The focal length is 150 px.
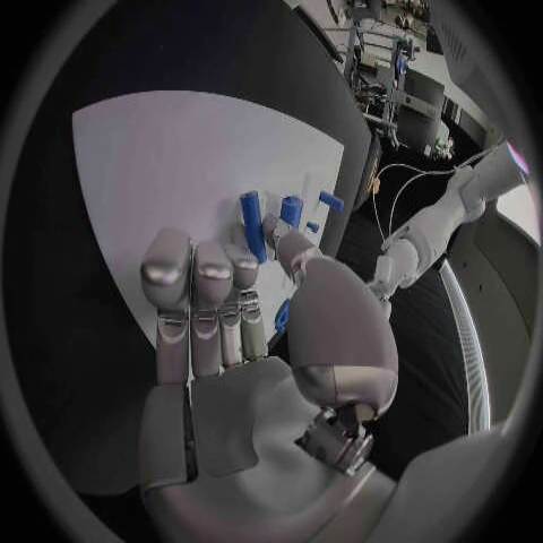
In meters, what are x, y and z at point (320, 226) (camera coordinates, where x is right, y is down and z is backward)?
(0.123, -0.081, -0.331)

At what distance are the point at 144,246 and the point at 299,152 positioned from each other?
0.172 m

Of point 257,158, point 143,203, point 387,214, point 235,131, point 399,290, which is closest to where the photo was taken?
point 143,203

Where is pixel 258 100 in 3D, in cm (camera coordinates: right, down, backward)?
(-0.7, -11.1, -9.3)

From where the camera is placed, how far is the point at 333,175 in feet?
0.873

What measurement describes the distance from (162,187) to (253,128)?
0.261 feet

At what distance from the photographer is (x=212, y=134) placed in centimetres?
8.2

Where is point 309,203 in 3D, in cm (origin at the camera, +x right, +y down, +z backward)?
(6.7, -8.6, -22.6)

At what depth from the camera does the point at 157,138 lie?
59 millimetres

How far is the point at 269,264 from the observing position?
21.2 centimetres

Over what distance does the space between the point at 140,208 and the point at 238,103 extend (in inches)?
3.45

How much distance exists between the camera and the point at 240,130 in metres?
0.096

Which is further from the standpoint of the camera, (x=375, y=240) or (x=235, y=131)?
(x=375, y=240)

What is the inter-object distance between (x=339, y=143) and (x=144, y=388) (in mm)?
432

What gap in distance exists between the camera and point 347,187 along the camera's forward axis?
16.09 inches

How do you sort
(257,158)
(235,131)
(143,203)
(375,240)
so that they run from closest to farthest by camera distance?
(143,203) → (235,131) → (257,158) → (375,240)

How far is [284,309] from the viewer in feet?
1.086

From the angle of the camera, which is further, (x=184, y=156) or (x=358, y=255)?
(x=358, y=255)

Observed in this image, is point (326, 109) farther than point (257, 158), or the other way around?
point (326, 109)

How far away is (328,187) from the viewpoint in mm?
268

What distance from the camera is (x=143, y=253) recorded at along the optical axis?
81mm

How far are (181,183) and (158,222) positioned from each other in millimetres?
25

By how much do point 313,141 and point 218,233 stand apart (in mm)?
159
